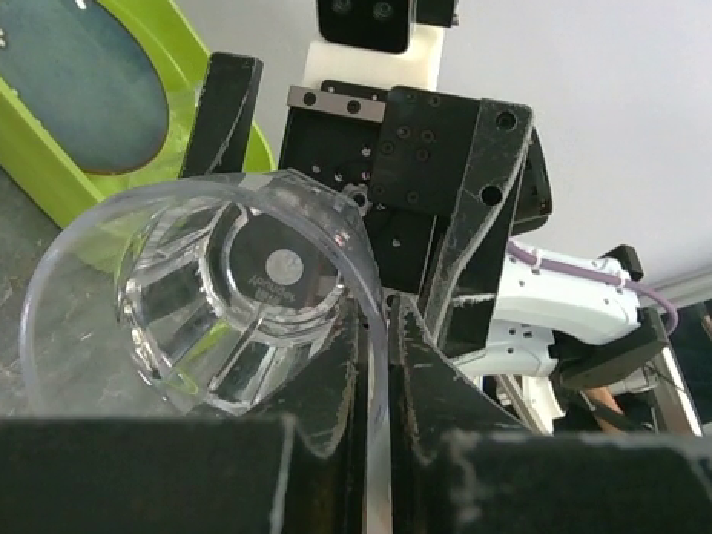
Which has the lower depth value, pixel <484, 401> or pixel <577, 278>? Pixel <484, 401>.
Which has the lower depth value, pixel <441, 16> or pixel <57, 197>? Pixel <441, 16>.
Which has the lower depth value, pixel <531, 100> or pixel <26, 172>? Pixel <26, 172>.
Compute the norm of the vector from pixel <577, 278> to pixel <57, 197>. (Unit: centimeters) ~41.8 centimeters.
Estimate the distance that separates pixel <484, 401> and pixel <441, 16>. (Unit: centimeters) ~21.2 centimeters.
Give the depth of pixel <657, 39> relative to the camera. (Unit: centimeters) ~65.2 centimeters.
